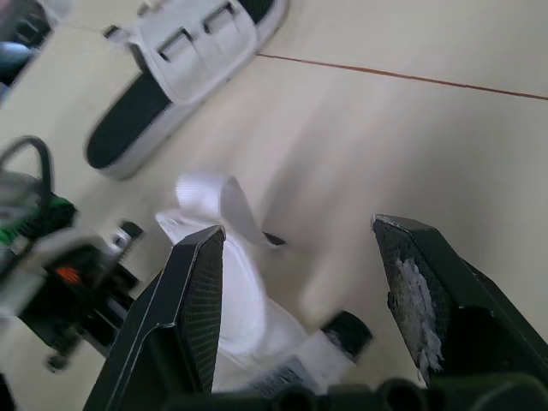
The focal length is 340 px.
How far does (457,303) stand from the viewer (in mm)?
61

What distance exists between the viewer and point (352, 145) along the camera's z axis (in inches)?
8.87

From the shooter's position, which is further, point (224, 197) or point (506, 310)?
point (224, 197)

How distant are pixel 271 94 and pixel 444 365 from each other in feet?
0.84

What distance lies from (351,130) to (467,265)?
17.7 cm

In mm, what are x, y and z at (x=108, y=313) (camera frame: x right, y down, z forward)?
(-100, 63, 201)

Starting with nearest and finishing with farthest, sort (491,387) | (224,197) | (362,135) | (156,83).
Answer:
1. (491,387)
2. (224,197)
3. (362,135)
4. (156,83)

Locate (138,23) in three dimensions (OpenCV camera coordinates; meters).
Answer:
(-0.121, -0.165, 0.294)

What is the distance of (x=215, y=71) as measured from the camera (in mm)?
299

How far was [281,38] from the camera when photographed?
30.7cm

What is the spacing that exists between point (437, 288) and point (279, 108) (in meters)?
0.23

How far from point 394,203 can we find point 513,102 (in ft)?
0.29

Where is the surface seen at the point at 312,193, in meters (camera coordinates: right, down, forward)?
(0.025, -0.010, 0.224)

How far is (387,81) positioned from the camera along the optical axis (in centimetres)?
23.4

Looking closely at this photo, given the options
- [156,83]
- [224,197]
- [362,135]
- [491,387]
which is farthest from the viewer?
[156,83]

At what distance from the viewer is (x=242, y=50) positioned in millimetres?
295

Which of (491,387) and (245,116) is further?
(245,116)

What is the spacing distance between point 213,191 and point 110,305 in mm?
121

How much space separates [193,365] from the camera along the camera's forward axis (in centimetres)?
6.6

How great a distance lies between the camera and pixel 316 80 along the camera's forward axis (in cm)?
26.7

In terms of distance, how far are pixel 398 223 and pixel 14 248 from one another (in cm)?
20.0

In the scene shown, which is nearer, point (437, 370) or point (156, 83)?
point (437, 370)

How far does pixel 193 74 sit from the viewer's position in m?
0.29
